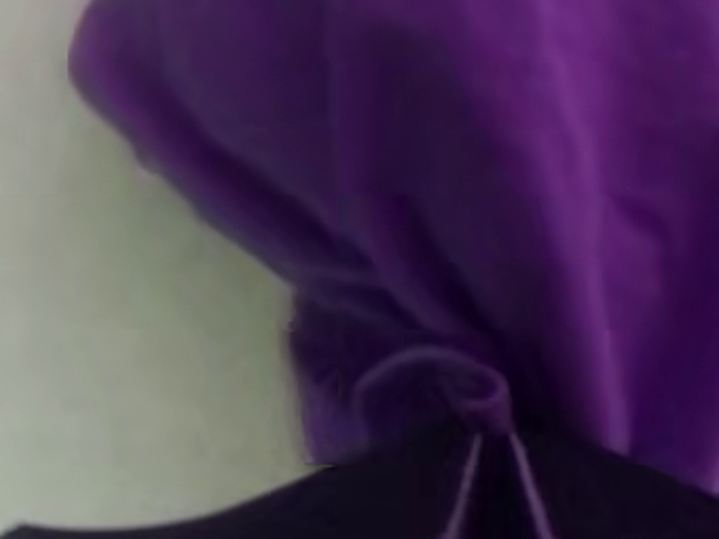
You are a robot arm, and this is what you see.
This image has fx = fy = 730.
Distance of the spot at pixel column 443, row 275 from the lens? Roughly 0.115 m from the viewpoint.
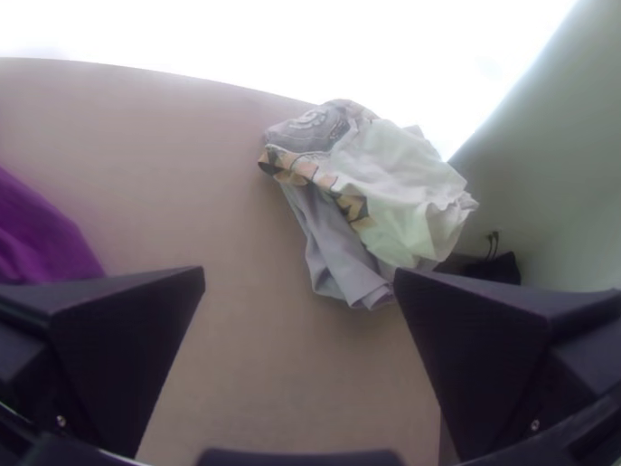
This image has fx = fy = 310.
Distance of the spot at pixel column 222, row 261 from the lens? Roughly 0.360 m from the viewpoint.
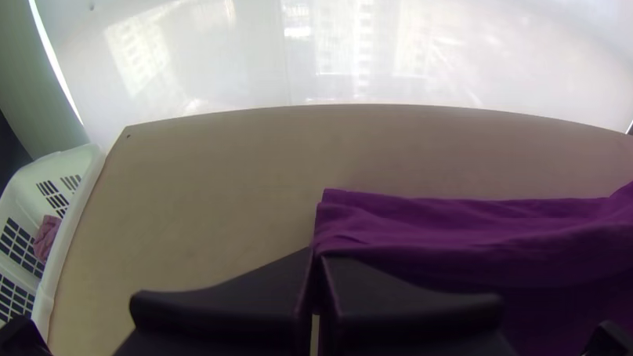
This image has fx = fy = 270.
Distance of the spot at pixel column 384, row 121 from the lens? Roughly 0.294 m from the viewpoint.
